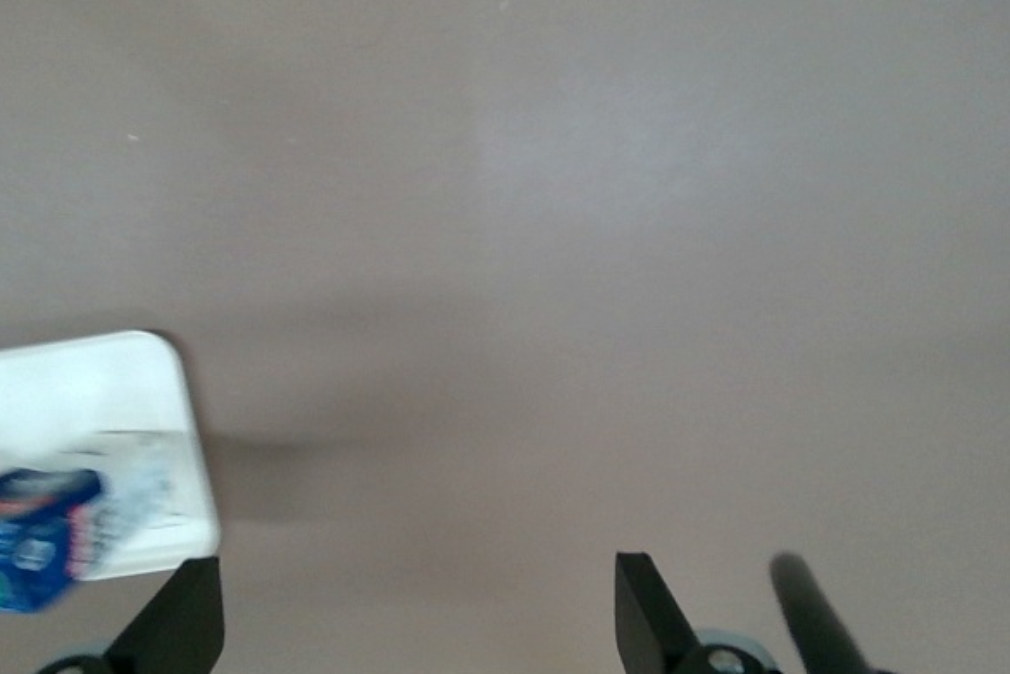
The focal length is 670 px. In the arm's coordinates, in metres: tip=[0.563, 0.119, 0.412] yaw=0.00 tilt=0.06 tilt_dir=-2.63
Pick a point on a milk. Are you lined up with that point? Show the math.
Milk: at (7, 543)
Spot straight below the gripper: (471, 322)
Error right in the image ≈ -0.271 m
Error up in the image ≈ -0.101 m
Image right, in the arm's axes = (cos(yaw), sin(yaw)) = (cos(0.00), sin(0.00)) = (1.000, 0.000)
Image up, in the arm's axes = (-sin(yaw), cos(yaw)) = (0.000, 1.000)
Move = error right · image right + error up · image up = -0.271 · (1.000, 0.000) + (-0.101) · (0.000, 1.000) = (-0.271, -0.101) m
Target = tip + move = (0.563, 0.119) + (-0.271, -0.101) = (0.292, 0.018) m
Distance to move = √((-0.271)² + (-0.101)²) = 0.289 m
Lined up (within 0.02 m)? 0.289 ≥ 0.02, so no
